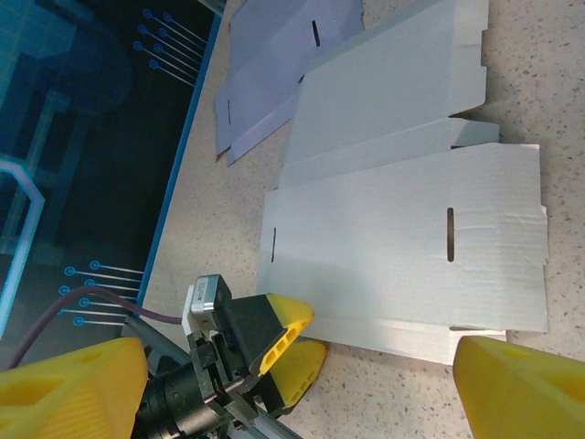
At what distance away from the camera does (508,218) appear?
9.58 inches

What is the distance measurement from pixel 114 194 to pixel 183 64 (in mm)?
326

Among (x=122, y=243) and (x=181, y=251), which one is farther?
(x=122, y=243)

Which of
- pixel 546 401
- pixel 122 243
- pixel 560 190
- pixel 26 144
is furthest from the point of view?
pixel 122 243

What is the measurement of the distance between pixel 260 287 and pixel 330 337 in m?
0.12

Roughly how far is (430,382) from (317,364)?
0.10 metres

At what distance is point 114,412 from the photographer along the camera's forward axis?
0.263ft

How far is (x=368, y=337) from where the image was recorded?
0.30 meters

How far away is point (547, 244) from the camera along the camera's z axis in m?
0.23

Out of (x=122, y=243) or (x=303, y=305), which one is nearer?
(x=303, y=305)

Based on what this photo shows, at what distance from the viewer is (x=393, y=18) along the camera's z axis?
0.39m

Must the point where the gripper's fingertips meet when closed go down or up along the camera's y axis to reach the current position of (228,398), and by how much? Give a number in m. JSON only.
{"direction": "down", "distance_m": 0.088}

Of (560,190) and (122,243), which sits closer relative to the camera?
(560,190)

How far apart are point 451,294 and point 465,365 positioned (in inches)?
6.99

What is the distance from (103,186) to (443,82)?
639 millimetres

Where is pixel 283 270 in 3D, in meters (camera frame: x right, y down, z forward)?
(-0.011, 0.050, 0.382)

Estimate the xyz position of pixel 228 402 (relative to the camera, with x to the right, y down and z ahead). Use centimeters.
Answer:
(-4.6, 12.5, 24.8)

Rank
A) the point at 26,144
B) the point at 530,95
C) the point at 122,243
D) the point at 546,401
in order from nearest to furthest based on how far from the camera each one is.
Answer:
1. the point at 546,401
2. the point at 530,95
3. the point at 26,144
4. the point at 122,243

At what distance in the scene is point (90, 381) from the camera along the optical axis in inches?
2.79

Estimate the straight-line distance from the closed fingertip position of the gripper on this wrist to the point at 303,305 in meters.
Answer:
0.20

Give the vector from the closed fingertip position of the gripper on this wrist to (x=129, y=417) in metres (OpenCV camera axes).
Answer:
(-0.042, 0.013, -0.006)

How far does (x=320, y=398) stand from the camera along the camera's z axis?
1.106ft

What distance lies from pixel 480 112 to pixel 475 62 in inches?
1.75

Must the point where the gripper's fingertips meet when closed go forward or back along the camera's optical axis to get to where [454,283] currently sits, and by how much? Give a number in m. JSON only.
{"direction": "forward", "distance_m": 0.158}

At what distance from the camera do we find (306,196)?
0.38 meters

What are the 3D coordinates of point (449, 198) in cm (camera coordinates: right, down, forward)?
(11.7, -1.9, 26.8)

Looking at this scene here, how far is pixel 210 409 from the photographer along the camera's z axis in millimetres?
256
